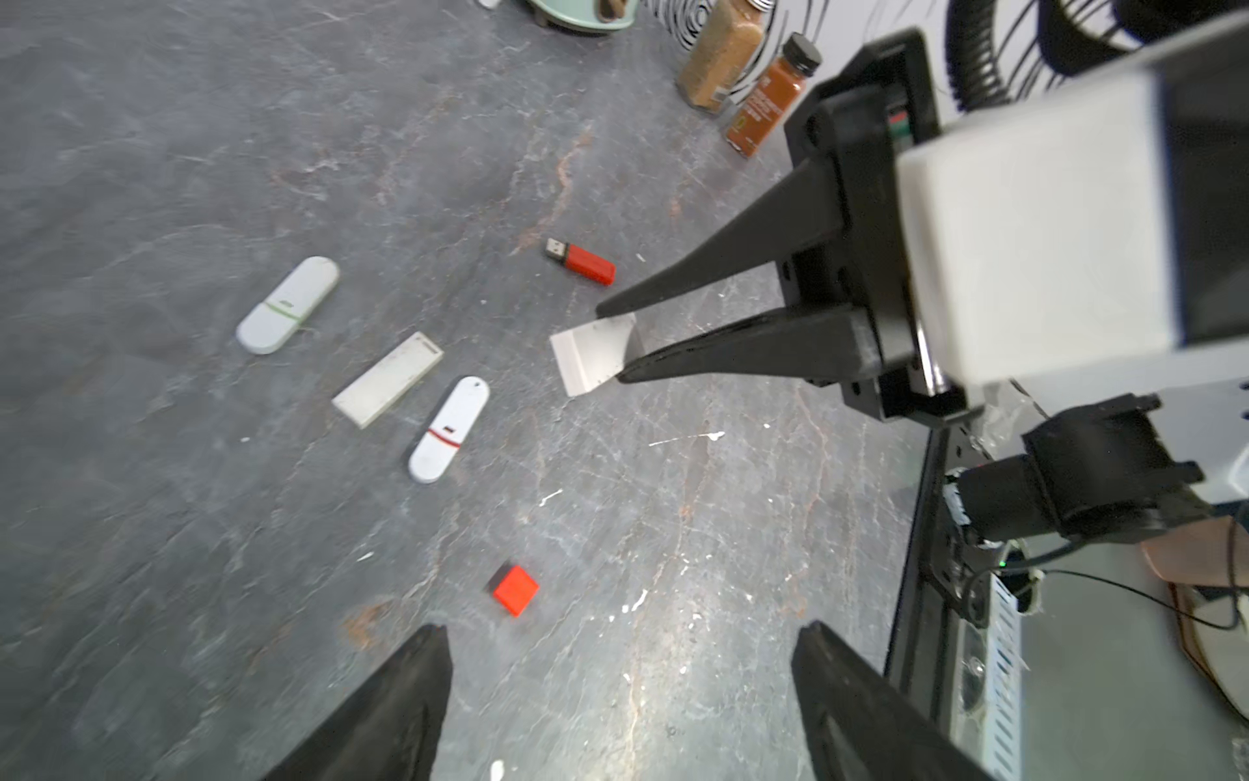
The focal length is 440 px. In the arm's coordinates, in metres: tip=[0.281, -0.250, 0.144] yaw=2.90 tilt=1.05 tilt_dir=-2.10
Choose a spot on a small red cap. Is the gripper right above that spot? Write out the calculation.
Small red cap: at (515, 590)
Going straight down, the gripper lands at: (489, 651)
Error right in the image ~ 0.007 m
Error up in the image ~ 0.024 m
Image right, in the arm's axes = (cos(yaw), sin(yaw)) = (cos(2.90), sin(2.90)) = (-0.971, 0.239)
Image up, in the arm's axes = (-sin(yaw), cos(yaw)) = (-0.239, -0.971)
Move = error right * image right + error up * image up = 0.007 * (-0.971, 0.239) + 0.024 * (-0.239, -0.971) = (-0.013, -0.022) m
Target = tip + move = (0.281, -0.250) + (-0.013, -0.022) = (0.268, -0.272) m
Length of the move = sqrt((-0.013)**2 + (-0.022)**2) = 0.026 m
Lined up (within 0.02 m)? 0.026 >= 0.02, so no
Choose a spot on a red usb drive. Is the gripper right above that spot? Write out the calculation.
Red usb drive: at (580, 261)
Going straight down, the gripper lands at: (489, 651)
Error right in the image ~ 0.028 m
Error up in the image ~ 0.232 m
Image right, in the arm's axes = (cos(yaw), sin(yaw)) = (cos(2.90), sin(2.90)) = (-0.971, 0.239)
Image up, in the arm's axes = (-sin(yaw), cos(yaw)) = (-0.239, -0.971)
Move = error right * image right + error up * image up = 0.028 * (-0.971, 0.239) + 0.232 * (-0.239, -0.971) = (-0.083, -0.219) m
Target = tip + move = (0.281, -0.250) + (-0.083, -0.219) = (0.198, -0.469) m
Length of the move = sqrt((-0.083)**2 + (-0.219)**2) = 0.234 m
Lined up (within 0.02 m)? 0.234 >= 0.02, so no
